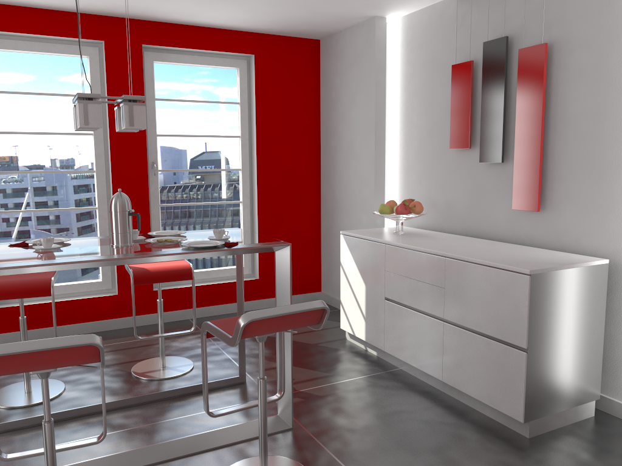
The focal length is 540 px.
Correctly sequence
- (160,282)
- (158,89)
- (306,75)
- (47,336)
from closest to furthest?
(160,282) < (47,336) < (158,89) < (306,75)

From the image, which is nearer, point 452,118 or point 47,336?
point 452,118

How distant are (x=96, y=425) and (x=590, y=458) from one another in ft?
8.28

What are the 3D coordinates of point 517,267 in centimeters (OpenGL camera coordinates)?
(103, -17, -270)

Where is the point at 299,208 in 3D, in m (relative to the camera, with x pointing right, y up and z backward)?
(-0.11, 0.24, -5.34)

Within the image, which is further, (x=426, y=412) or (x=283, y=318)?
(x=426, y=412)

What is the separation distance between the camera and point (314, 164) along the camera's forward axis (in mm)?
5363

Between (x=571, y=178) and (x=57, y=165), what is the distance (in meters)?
3.82

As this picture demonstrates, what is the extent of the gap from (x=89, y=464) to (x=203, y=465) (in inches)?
20.2

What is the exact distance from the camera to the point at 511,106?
350cm

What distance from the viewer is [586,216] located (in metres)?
3.08

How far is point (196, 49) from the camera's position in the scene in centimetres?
470

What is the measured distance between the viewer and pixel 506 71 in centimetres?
346

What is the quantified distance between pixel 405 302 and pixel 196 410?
1.46 meters

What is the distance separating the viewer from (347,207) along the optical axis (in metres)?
5.00

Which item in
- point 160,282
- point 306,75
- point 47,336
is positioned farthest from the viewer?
point 306,75

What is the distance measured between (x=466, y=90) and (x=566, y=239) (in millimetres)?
1255

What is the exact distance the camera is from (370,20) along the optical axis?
4.47 metres

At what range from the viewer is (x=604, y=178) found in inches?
117

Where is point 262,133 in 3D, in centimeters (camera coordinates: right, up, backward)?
(-45, 94, -507)

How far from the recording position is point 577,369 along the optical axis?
113 inches

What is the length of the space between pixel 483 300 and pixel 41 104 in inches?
144
